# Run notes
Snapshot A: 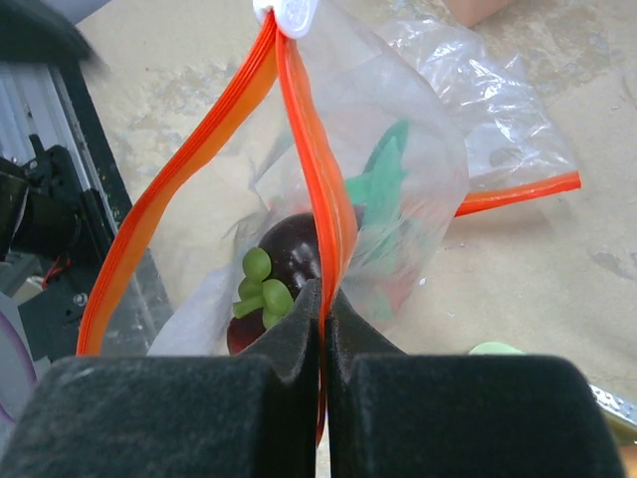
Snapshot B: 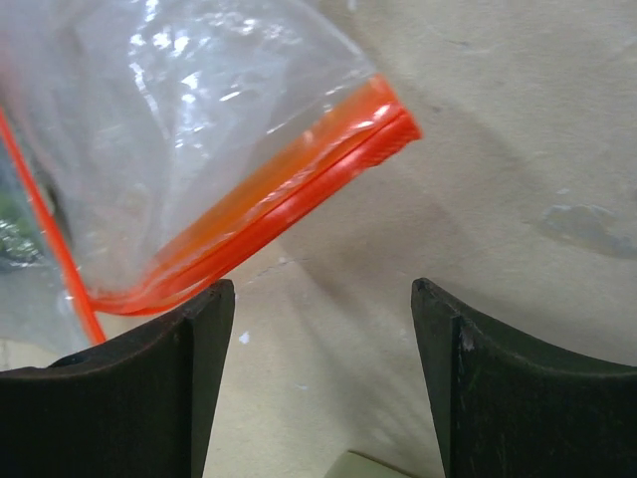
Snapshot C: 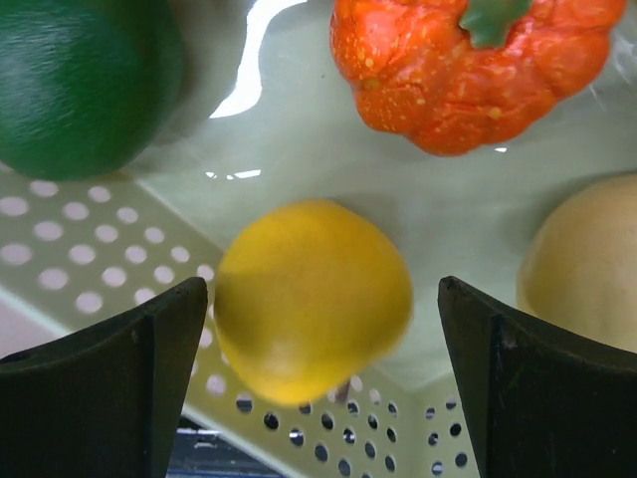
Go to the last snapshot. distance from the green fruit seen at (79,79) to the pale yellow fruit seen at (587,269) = 16.3 centimeters
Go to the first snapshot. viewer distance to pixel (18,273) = 43.2 centimeters
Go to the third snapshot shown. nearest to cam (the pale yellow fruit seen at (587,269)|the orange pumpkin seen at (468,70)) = the orange pumpkin
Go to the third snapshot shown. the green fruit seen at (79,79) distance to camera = 11.3 centimeters
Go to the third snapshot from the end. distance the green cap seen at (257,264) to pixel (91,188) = 35.0 centimeters
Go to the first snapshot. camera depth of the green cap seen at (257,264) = 18.5 centimeters
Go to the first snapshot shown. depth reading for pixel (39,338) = 41.0 centimeters
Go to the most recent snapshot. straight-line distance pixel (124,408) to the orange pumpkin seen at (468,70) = 11.7 centimeters
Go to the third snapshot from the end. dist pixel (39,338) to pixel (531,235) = 49.9 centimeters
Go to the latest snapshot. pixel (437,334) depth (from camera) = 21.6 centimeters
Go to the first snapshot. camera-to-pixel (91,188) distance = 43.7 centimeters
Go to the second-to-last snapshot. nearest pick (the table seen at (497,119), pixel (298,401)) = the table seen at (497,119)
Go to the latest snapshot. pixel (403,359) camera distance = 22.9 centimeters
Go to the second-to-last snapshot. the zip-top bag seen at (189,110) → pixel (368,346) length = 13.3 centimeters
